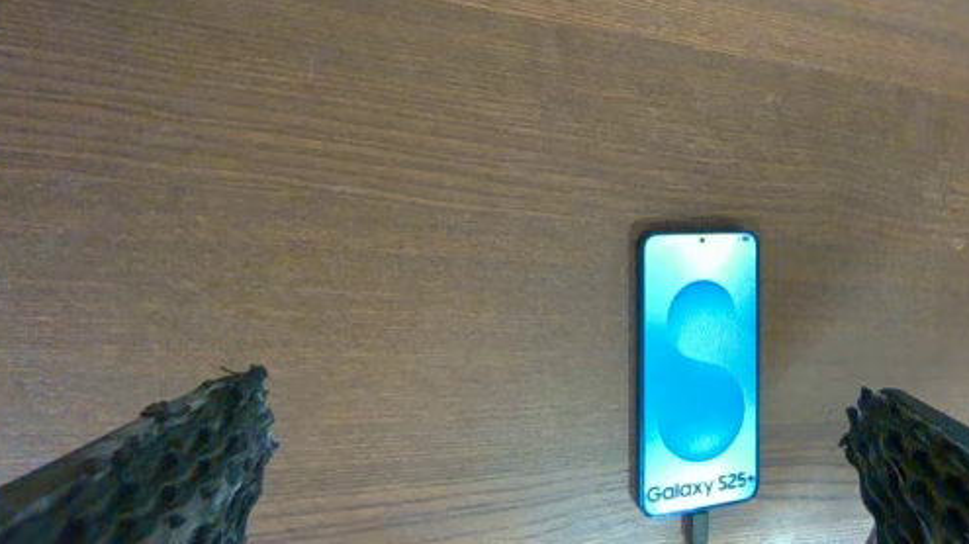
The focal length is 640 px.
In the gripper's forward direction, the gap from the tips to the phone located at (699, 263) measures 0.235 m.
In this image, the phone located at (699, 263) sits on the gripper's right.
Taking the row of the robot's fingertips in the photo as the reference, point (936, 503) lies below it.
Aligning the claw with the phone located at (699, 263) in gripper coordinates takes 0.072 m right and 0.121 m down.
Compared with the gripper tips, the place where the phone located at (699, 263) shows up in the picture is higher.
